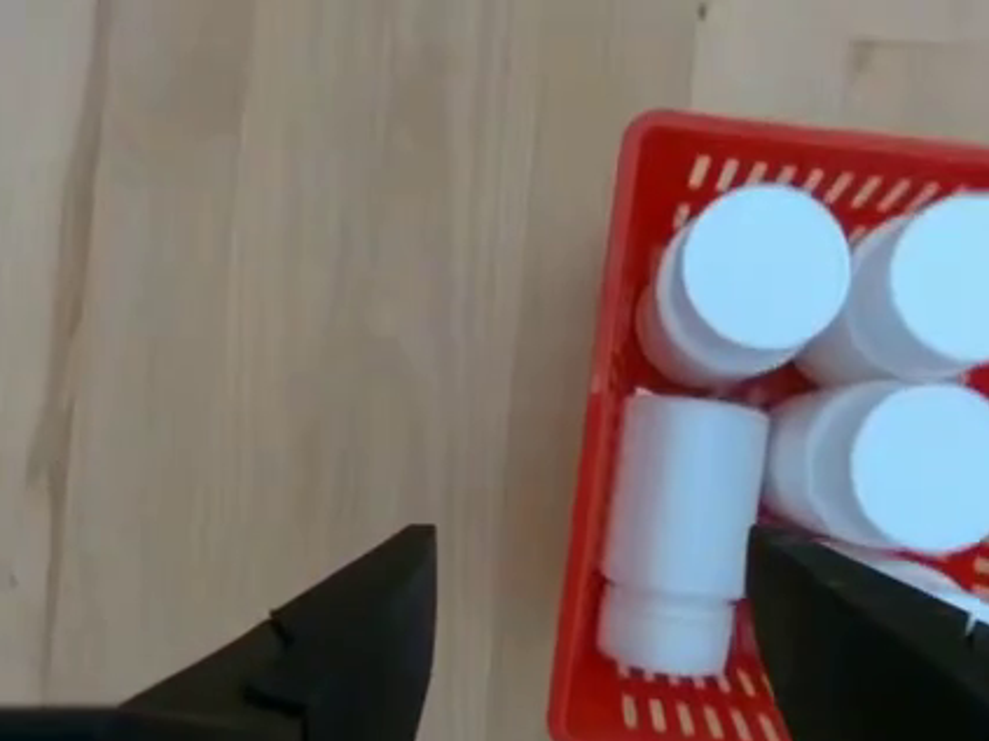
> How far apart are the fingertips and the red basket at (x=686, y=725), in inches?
3.9 in.
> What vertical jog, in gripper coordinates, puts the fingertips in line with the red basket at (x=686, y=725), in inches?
Down by 3.1 in.
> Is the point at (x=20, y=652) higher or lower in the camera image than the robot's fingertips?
Lower.
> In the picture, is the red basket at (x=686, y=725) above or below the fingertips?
Below.
